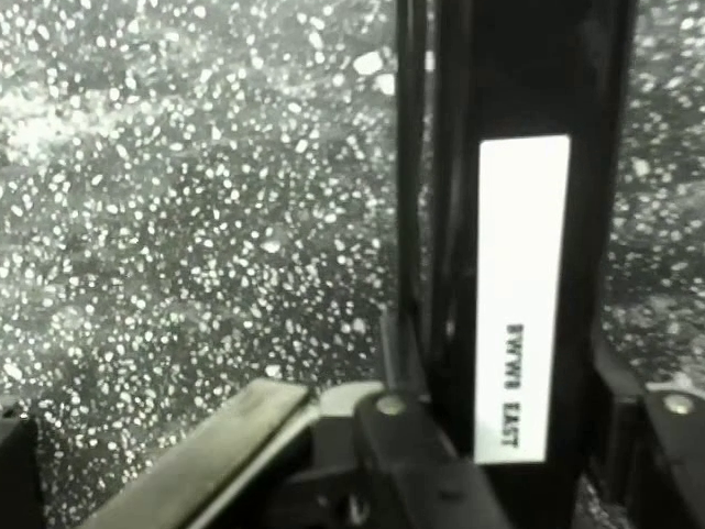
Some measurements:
The stapler at (530,70) is how far from the camera?
A) 5.1 cm
B) 11.2 cm
Answer: B)
Depth reading at the spot at (4,480)?
A) 21.1 cm
B) 6.4 cm
C) 3.5 cm
D) 11.6 cm
Answer: A)
What's the z-distance of the spot at (297,351) from the camera?
A) 22.0 cm
B) 47.2 cm
Answer: A)
How far does the stapler at (530,70) sit from the spot at (245,343)?
A) 13.0 cm
B) 20.4 cm
C) 31.9 cm
Answer: A)
Say the depth of the spot at (213,143).
A) 92.1 cm
B) 20.4 cm
C) 43.4 cm
Answer: B)
Give me the depth of the spot at (158,320).
A) 44.3 cm
B) 22.0 cm
C) 10.9 cm
Answer: B)
Find the distance between the spot at (99,465) and the camera.
A) 23.4 cm
B) 48.5 cm
Answer: A)
Calculate the distance from the spot at (297,351) to the spot at (338,326). Answer in cm.
Answer: 1.4 cm
